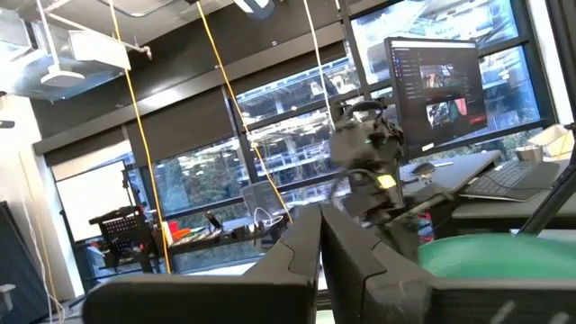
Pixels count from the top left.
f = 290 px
From where this photo was taken, how far away is the spot at [562, 36]?
Approximately 0.50 metres.

How far is the spot at [163, 16] from me, looking through this camera?
Roughly 3.22 metres.

Next, the distance between the spot at [163, 16] and the spot at [562, 36].
Close to 3.61 metres.

